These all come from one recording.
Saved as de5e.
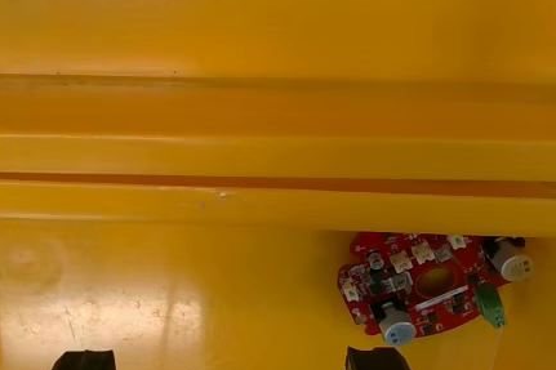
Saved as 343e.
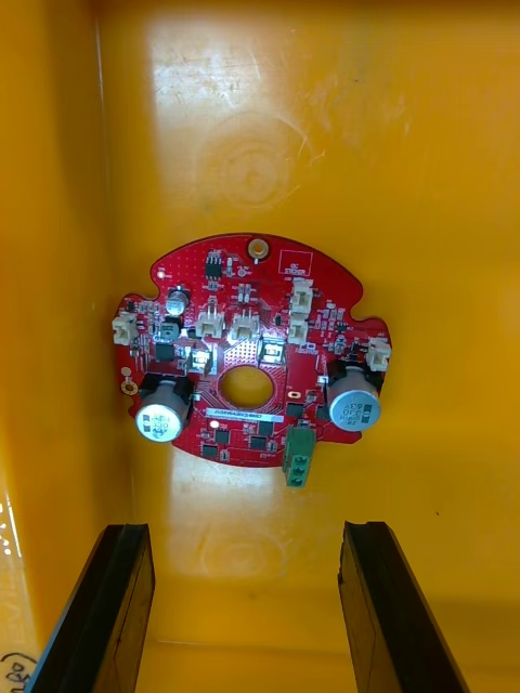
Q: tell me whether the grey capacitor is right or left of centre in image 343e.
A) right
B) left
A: A
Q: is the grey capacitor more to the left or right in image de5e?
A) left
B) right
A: B
